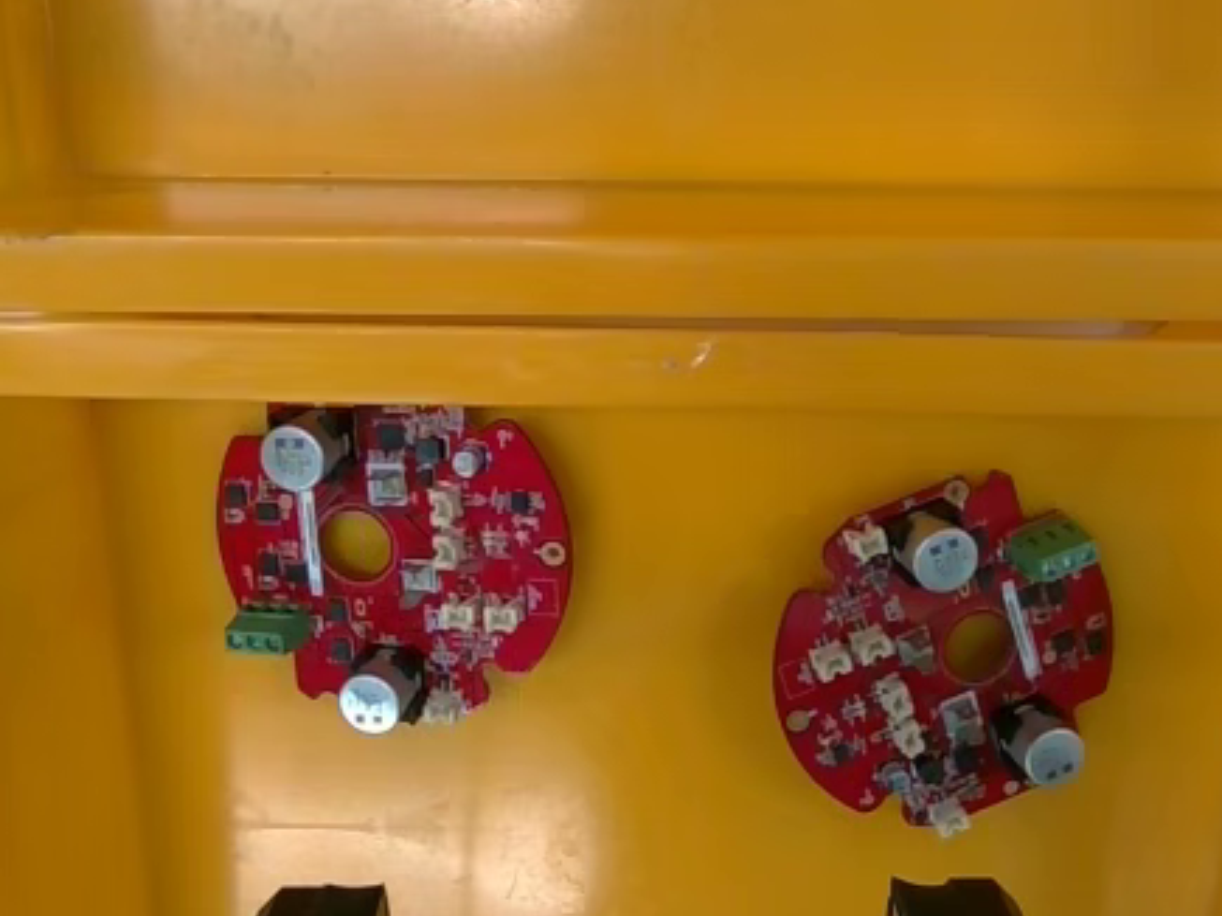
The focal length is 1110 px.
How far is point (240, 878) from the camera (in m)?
0.31
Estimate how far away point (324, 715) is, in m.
0.29
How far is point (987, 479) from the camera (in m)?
0.28
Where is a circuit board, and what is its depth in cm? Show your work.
Position in the image: (872, 684)
Endpoints: (832, 797), (1036, 518)
Apparent size = sqrt((1036 - 832)**2 + (797 - 518)**2) = 346 px
Real size ~ 8.8 cm
Depth = focal length * real size / apparent size = 1110 * 8.8 / 346 = 28.2 cm
